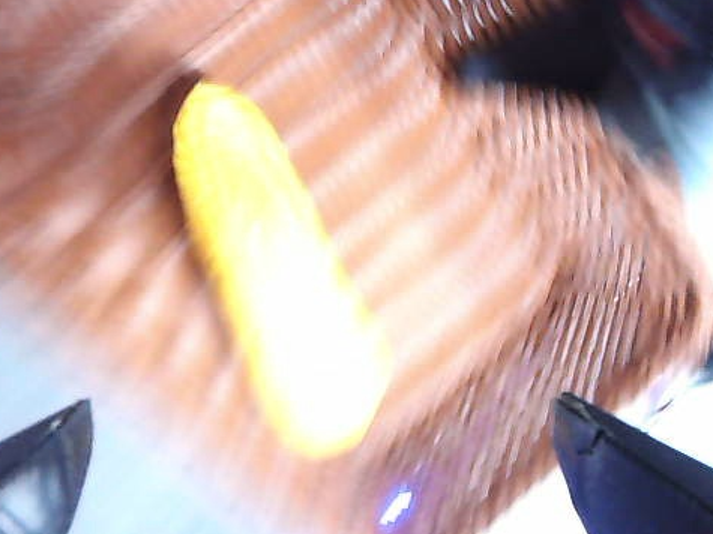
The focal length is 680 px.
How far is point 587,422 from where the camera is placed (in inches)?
4.64

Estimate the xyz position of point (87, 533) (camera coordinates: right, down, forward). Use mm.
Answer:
(-122, 121, 303)

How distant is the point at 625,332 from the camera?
328 millimetres

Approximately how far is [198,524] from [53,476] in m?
0.24

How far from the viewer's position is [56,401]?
298 mm

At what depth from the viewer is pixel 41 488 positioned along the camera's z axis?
0.10 meters

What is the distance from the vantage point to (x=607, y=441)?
0.11 metres

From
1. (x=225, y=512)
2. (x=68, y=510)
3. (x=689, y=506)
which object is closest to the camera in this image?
(x=689, y=506)

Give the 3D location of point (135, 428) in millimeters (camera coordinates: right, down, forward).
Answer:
(-103, 75, 312)

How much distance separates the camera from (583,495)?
4.72 inches

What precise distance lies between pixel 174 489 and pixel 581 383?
197 mm

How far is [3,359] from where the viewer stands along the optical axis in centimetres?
28.8

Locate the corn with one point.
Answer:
(272,273)

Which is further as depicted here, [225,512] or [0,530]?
[225,512]

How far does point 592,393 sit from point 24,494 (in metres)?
0.27

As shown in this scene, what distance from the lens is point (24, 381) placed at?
29.2 cm

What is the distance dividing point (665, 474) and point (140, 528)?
27.5 centimetres

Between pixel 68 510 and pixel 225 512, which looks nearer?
pixel 68 510
